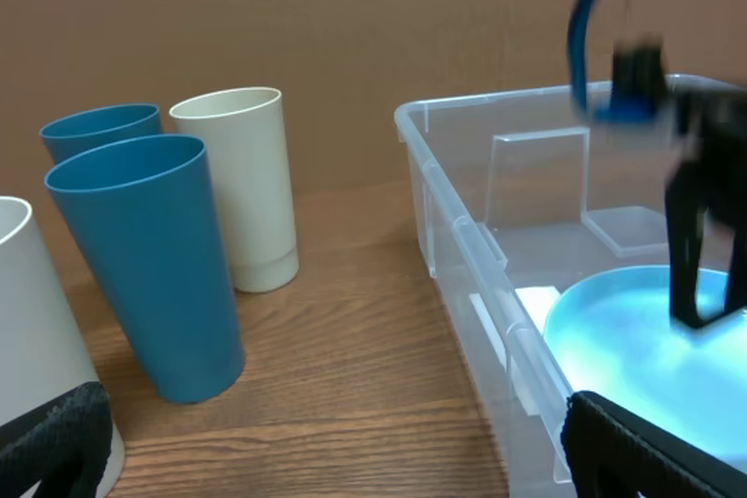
Suppose you stand behind the camera facing the same way. Which shoulder, left or right, is the container at pixel 541,185 closer to? Right.
With the gripper at the image centre, which of its sides is less likely to bump the blue cup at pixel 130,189, right or left? Right.
Going to the blue cup and then back again, does the gripper move leftward first, in the camera's view? Yes.
